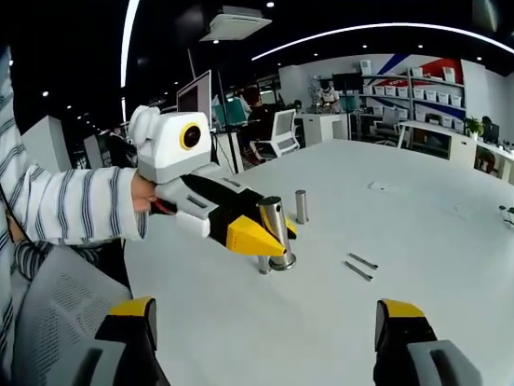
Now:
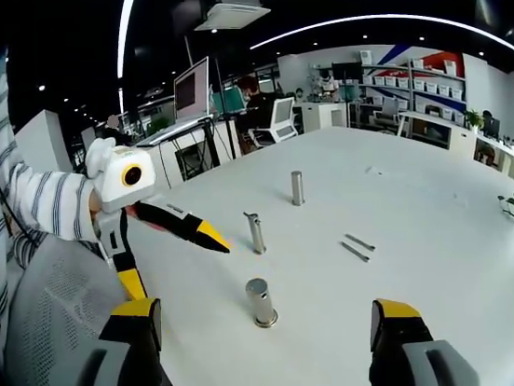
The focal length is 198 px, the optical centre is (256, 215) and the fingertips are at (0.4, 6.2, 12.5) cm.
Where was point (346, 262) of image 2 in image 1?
[349, 282]
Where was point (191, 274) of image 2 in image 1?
[194, 290]
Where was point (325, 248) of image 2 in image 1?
[329, 268]
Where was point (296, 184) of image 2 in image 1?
[300, 202]
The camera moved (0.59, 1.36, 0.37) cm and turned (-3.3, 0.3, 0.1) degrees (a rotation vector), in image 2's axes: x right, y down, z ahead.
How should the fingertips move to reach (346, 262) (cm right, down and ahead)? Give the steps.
In image 1: (349, 282)
Lens distortion: too large to triangulate
Depth ≈ 24.0 cm
Right of the camera ≈ 12.1 cm
Down from the camera ≈ 6.4 cm
From the fingertips = (right, down, depth) − fingertips = (12.1, 6.4, 24.0) − (0.4, 6.2, 12.5) = (11.7, 0.2, 11.5) cm
Would the fingertips close on that exact spot? no
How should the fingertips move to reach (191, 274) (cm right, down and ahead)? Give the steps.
In image 1: (194, 290)
Lens distortion: small
With the camera's turn undone = (194, 290) rotated by (3.3, -0.3, -0.1) degrees = (194, 277)
Parallax in x = 194 − 191 = 3 px, too small to triangulate
Depth ≈ 27.1 cm
Right of the camera ≈ -9.5 cm
Down from the camera ≈ 8.7 cm
From the fingertips = (right, down, depth) − fingertips = (-9.5, 8.7, 27.1) − (0.4, 6.2, 12.5) = (-9.9, 2.5, 14.6) cm
Would the fingertips close on that exact spot? no
